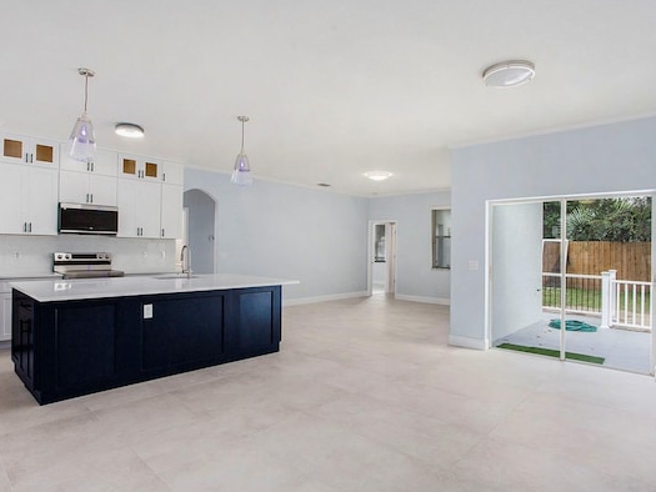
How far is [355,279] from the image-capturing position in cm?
1067

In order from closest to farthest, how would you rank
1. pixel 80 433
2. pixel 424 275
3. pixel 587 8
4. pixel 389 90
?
pixel 587 8
pixel 80 433
pixel 389 90
pixel 424 275

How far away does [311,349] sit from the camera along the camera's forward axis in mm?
5186

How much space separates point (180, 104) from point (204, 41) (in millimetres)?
1401

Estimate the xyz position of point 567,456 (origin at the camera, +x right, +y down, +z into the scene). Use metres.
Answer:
(1.51, 1.32, 2.49)

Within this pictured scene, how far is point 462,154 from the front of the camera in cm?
535

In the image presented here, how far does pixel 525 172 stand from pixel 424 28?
2882mm

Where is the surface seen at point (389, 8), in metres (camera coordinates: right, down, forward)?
(0.37, -1.42, 2.42)

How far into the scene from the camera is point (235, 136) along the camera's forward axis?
5.28 metres

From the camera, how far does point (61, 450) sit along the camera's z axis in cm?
258

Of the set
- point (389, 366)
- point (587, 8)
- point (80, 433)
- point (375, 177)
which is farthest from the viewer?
point (375, 177)

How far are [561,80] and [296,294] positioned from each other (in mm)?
6791

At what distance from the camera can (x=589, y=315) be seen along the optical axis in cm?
542

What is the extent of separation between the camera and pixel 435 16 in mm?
2496

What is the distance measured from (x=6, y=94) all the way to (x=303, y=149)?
3335mm

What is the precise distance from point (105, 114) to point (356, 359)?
12.8 feet

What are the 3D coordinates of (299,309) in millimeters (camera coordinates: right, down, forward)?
(-599, 1329, 8505)

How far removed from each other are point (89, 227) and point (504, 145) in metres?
5.62

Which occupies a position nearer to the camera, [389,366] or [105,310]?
[105,310]

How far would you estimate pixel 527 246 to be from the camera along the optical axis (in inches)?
205

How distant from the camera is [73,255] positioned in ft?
19.2

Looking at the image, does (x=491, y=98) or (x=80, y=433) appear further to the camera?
(x=491, y=98)

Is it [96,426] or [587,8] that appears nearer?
[587,8]
